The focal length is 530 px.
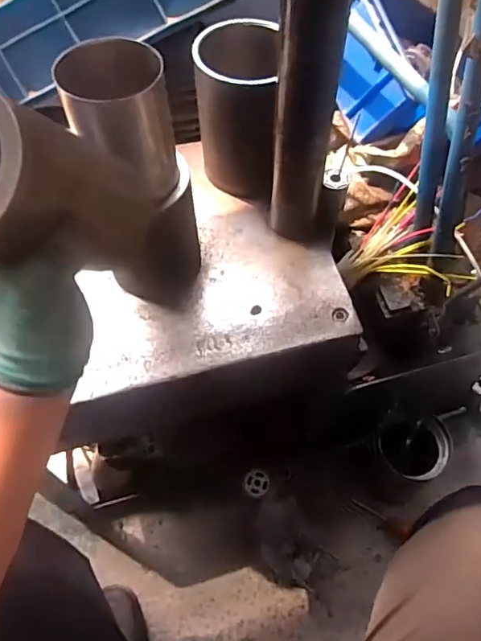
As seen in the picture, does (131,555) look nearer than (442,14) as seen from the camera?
No

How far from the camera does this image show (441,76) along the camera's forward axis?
57.4 centimetres

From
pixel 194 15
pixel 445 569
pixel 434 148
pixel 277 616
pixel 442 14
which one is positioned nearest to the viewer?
pixel 445 569

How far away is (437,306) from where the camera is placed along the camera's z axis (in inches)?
29.05

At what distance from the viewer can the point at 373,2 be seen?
0.808 meters

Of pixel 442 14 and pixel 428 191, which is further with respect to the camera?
pixel 428 191

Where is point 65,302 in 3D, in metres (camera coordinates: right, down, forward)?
(-0.114, -0.014, 0.357)

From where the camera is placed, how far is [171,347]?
0.624 metres

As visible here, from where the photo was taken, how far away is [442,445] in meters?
0.850

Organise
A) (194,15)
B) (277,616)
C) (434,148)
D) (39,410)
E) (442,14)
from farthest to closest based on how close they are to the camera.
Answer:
(277,616) > (194,15) > (434,148) > (442,14) > (39,410)

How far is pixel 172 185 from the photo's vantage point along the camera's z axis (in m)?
0.545

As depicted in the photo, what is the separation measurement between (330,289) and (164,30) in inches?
17.04

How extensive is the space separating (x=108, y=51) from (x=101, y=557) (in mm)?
780

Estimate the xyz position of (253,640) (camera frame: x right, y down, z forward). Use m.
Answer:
(0.025, 0.497, 0.851)

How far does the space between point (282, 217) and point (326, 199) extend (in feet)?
0.201

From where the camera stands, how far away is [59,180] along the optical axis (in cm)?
29.7

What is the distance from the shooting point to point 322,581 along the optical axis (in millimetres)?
886

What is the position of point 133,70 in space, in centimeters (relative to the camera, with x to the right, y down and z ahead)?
(-9.2, -21.9, 45.5)

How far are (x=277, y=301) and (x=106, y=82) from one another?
315mm

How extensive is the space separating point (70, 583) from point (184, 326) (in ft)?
0.937

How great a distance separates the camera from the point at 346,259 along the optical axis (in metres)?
0.772

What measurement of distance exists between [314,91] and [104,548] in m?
0.788

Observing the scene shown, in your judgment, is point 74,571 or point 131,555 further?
point 131,555
